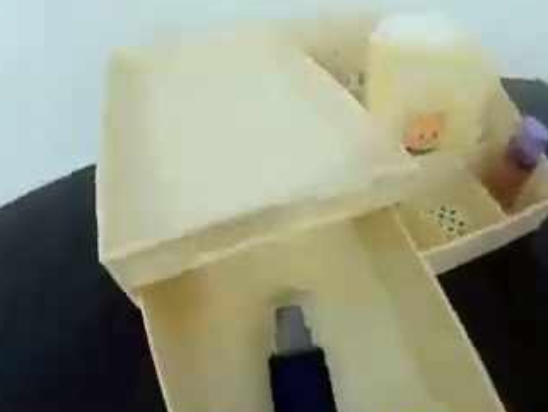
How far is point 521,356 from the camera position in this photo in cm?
21.7

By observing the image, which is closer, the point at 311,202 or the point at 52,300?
the point at 311,202

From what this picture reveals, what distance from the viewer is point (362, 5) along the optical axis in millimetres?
369

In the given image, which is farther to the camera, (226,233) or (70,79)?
(70,79)

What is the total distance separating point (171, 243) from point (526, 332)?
0.910 ft

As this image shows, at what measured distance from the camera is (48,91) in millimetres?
315

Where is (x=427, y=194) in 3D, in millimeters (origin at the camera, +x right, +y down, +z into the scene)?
(136, -14, 303)

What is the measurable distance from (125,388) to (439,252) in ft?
0.830

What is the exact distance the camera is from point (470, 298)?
0.847 ft

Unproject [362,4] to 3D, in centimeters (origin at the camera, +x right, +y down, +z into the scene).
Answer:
(9.7, -24.1, 36.8)

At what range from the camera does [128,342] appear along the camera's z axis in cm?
25.3

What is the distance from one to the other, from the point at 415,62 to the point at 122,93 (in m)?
0.207

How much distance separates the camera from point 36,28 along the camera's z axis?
0.861 feet

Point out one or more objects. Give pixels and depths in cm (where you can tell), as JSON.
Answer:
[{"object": "cream organizer", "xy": [205, 137]}, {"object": "purple-capped bottle", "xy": [514, 158], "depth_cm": 25.5}, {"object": "pulled-out drawer", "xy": [427, 368]}]

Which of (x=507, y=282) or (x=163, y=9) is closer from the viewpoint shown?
(x=507, y=282)

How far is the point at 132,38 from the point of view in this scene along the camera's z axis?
1.039ft

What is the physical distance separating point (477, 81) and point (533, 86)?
0.441m

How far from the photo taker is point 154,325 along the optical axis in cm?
15.4
